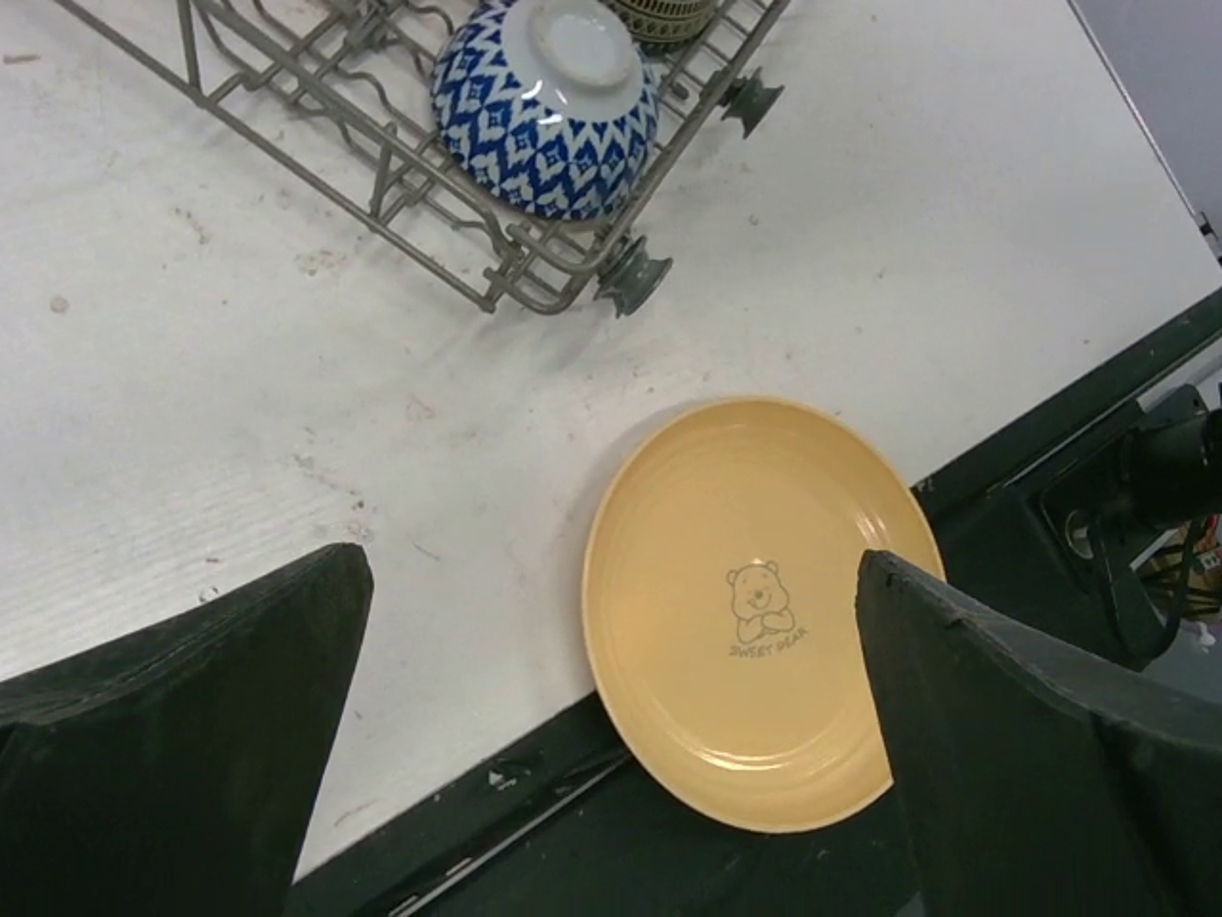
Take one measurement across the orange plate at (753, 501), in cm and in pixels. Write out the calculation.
Actual size ~ 19.7 cm
Edges: (701, 811), (803, 407)
Size in the image = sqrt((803 - 701)**2 + (811 - 407)**2) = 417 px
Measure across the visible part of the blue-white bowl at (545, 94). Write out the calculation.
Actual size ~ 10.5 cm
Edges: (434, 109), (655, 109)
Size in the image = 655 - 434 = 221 px
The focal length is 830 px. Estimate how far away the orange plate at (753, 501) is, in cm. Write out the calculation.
Distance = focal length * actual size / size in the image = 830 * 19.7 / 417 = 39.2 cm
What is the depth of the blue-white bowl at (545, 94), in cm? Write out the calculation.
Distance = focal length * actual size / size in the image = 830 * 10.5 / 221 = 39.4 cm
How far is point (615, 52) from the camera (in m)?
0.38
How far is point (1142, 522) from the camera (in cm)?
52.4
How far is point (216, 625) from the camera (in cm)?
10.1
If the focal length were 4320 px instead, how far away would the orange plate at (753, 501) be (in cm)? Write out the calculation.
Distance = focal length * actual size / size in the image = 4320 * 19.7 / 417 = 204.1 cm
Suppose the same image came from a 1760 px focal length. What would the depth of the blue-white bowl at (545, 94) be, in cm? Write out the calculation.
Distance = focal length * actual size / size in the image = 1760 * 10.5 / 221 = 83.6 cm
